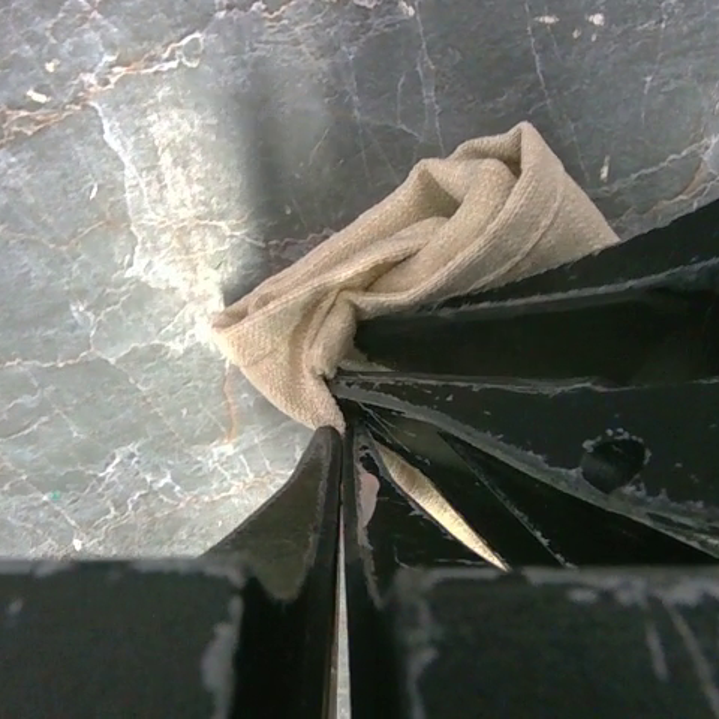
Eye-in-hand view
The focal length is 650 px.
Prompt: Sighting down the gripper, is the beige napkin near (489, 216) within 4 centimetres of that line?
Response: no

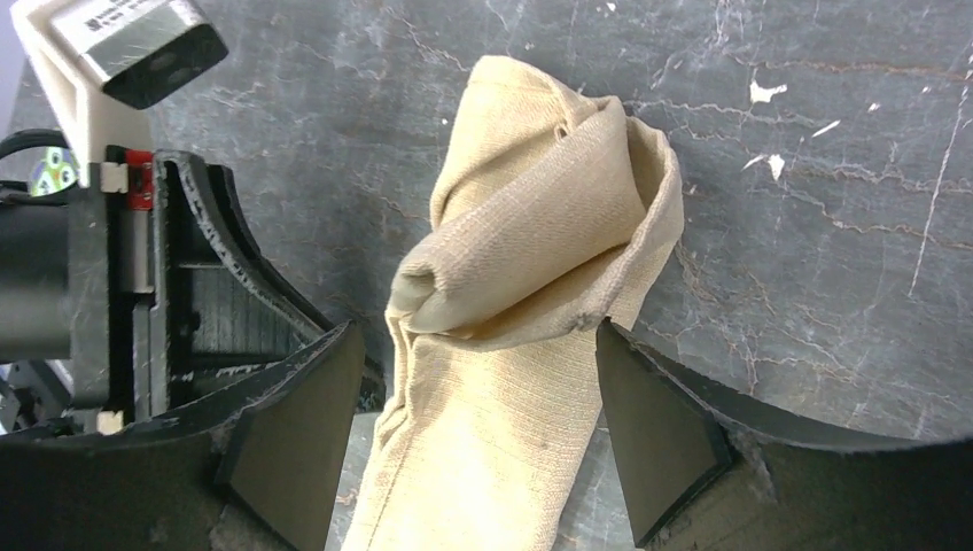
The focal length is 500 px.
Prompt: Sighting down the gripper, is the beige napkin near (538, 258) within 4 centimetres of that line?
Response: yes

